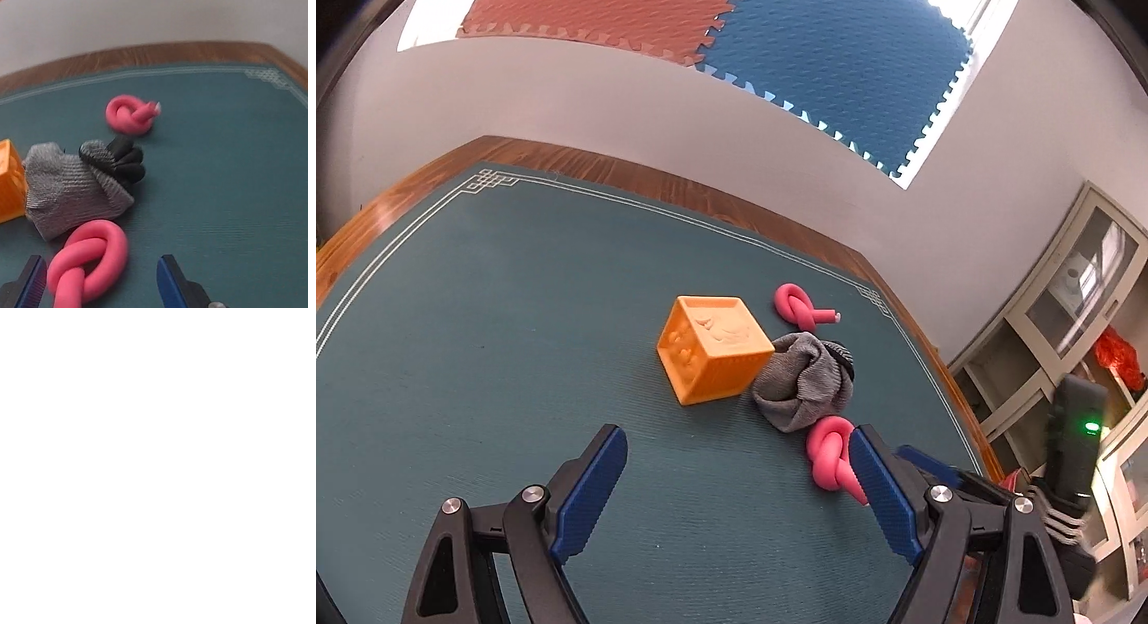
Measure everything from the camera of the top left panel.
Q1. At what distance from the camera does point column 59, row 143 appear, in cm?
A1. About 27.6cm.

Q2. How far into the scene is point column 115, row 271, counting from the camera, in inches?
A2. Roughly 5.2in.

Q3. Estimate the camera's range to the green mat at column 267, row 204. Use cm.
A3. The depth is 18.9cm.

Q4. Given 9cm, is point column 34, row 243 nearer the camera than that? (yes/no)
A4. No.

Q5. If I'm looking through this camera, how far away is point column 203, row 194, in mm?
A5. 201mm or so.

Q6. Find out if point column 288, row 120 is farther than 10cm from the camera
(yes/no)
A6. Yes.

